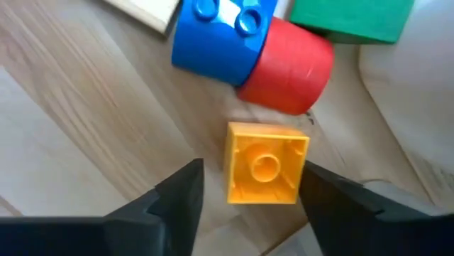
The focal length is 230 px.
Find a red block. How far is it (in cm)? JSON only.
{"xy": [291, 67], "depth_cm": 9.0}
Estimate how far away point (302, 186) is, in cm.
9.8
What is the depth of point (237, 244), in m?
0.136
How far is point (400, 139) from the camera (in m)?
0.116
